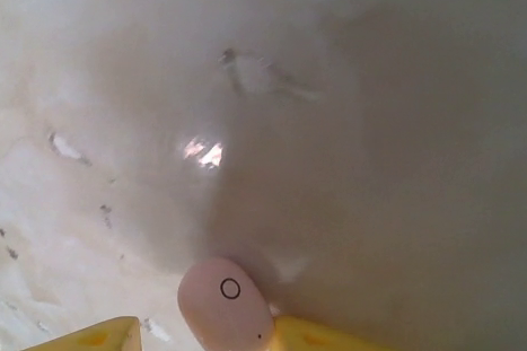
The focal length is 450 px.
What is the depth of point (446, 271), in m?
0.070
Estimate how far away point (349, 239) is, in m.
0.077
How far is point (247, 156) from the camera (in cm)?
7.9
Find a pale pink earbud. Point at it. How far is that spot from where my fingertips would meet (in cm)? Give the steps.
Where the fingertips would meet: pixel (206, 338), depth ≈ 9.3 cm
Pale pink earbud: pixel (224, 309), depth ≈ 8.7 cm
Ahead = object depth - fingertip depth = 8.7 - 9.3 = -0.6 cm
Right of the fingertips ≈ 0.3 cm
Down from the fingertips ≈ -0.8 cm
Total distance = √(ahead² + right² + down²) = √((-0.6)² + 0.3² + (-0.8)²) = 1.0 cm
